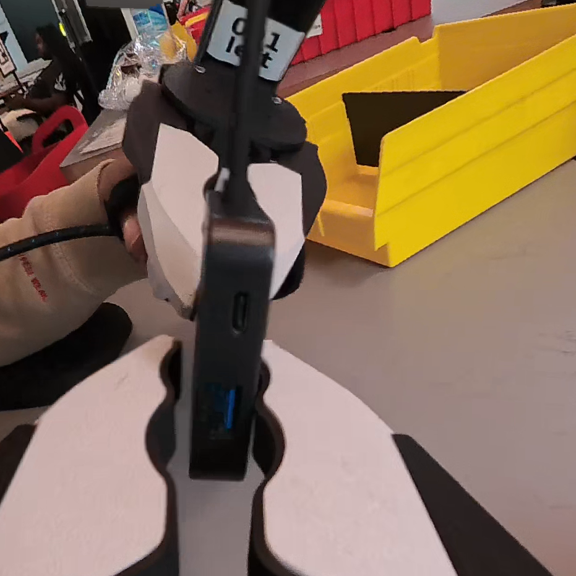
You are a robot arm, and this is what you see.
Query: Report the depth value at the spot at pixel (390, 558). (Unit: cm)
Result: 6.8 centimetres
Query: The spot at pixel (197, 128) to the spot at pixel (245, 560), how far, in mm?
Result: 197 millimetres
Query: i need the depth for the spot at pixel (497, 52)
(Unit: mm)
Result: 581 millimetres
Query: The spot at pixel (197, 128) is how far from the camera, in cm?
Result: 22.9 centimetres
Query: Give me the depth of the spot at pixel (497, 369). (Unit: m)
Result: 0.295 metres
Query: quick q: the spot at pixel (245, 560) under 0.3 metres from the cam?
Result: Yes
